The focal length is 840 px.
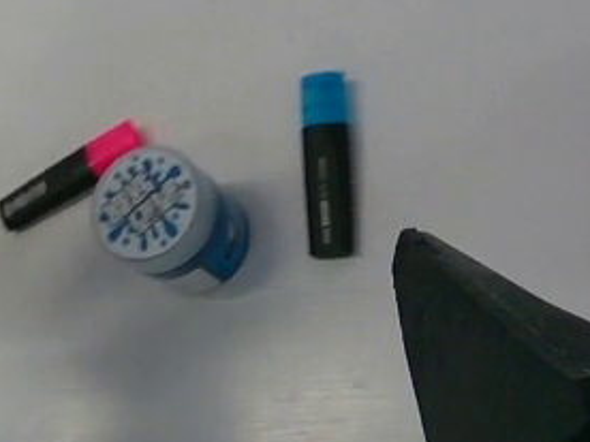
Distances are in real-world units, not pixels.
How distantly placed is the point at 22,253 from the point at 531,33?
0.33 meters

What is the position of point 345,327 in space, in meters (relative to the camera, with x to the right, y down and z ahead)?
(0.025, 0.054, 0.446)

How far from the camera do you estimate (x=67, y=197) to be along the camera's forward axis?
51.3 cm

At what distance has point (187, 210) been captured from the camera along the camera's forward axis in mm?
414

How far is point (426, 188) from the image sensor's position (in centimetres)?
45.4

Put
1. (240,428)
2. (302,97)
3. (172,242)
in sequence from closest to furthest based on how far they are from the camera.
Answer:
(172,242) < (240,428) < (302,97)

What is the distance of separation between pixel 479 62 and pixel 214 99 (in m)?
0.15

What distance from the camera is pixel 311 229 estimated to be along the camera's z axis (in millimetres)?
455

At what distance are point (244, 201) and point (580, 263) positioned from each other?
17.7 cm

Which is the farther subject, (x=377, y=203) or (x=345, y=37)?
(x=345, y=37)

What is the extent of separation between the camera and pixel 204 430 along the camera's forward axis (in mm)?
452

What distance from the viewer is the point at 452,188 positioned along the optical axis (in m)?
0.45

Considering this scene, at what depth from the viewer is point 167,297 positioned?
48.1cm

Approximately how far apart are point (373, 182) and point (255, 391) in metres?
0.13

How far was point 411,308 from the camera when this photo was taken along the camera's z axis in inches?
5.70

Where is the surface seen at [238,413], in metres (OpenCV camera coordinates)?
(-0.031, 0.100, 0.450)

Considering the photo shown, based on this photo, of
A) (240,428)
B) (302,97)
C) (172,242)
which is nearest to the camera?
(172,242)

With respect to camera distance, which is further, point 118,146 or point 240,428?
point 118,146

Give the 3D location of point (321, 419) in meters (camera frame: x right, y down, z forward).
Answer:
(0.012, 0.099, 0.436)

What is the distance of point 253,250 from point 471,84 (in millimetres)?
149

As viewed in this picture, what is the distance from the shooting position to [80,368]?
1.589 ft

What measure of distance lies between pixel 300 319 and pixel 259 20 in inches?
7.43
